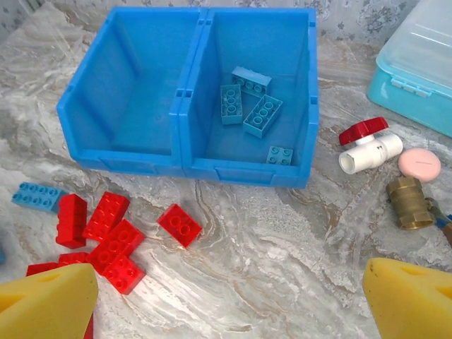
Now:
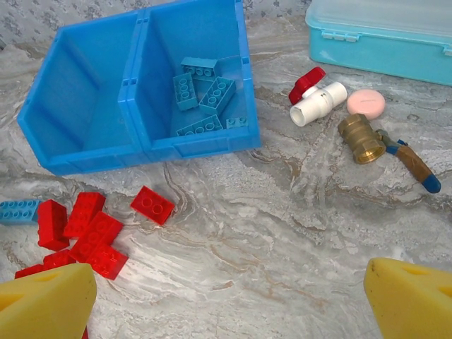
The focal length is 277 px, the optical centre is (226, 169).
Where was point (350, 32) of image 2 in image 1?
[423, 86]
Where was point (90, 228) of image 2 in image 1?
[112, 235]
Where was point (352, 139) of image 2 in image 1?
[402, 203]
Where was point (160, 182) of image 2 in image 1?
[190, 199]
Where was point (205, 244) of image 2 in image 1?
[228, 278]
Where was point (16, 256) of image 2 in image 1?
[29, 243]
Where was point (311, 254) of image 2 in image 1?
[336, 316]
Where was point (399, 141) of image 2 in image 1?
[449, 216]
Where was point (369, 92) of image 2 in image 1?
[427, 154]
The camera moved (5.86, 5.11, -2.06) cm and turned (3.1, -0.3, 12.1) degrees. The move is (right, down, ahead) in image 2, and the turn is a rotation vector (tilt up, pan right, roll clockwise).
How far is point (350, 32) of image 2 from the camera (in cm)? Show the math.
Match in image 1: (423, 86)
Lens distortion: small
Without the rotation = (423, 86) rotated by (-3.1, 0.3, -12.1) degrees = (402, 63)
Shift in x = 402 − 350 = 52 px
Pixels from centre = 402 − 226 = 176 px
Depth = (focal length × move right − pixels from centre × move ahead) ÷ shift = (277 × 5.86 − 176 × (-2.06)) ÷ 52 = (1623.22 − (-362.56)) ÷ 52 = 1985.78 ÷ 52 = 38.2 cm
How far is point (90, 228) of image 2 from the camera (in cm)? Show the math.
Match in image 1: (112, 235)
Lens distortion: small
Without the rotation = (112, 235) rotated by (-3.1, 0.3, -12.1) degrees = (130, 274)
Shift in y = 274 − 228 = 46 px
Pixels from centre = 274 − 169 = 105 px
Depth = (focal length × move down − pixels from centre × move ahead) ÷ shift = (277 × 5.11 − 105 × (-2.06)) ÷ 46 = (1415.47 − (-216.3)) ÷ 46 = 1631.77 ÷ 46 = 35.5 cm
